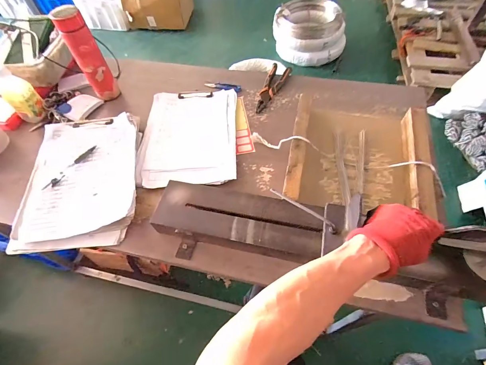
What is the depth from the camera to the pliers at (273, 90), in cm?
77.2
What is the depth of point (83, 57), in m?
0.68
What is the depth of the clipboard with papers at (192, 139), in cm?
68.7
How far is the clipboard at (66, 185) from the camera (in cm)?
61.6
